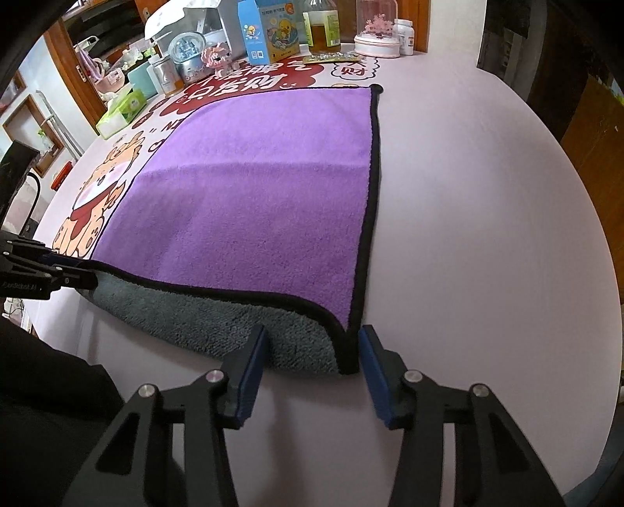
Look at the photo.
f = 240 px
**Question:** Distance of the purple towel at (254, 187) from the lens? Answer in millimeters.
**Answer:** 190

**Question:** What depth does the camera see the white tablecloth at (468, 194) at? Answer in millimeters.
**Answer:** 169

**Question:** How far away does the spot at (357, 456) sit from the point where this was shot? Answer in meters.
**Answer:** 0.104

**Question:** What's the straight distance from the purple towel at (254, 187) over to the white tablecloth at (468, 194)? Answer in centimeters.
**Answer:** 18.7

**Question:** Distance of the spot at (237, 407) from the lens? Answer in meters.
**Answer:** 0.063

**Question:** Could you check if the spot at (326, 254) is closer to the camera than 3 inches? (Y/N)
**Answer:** N

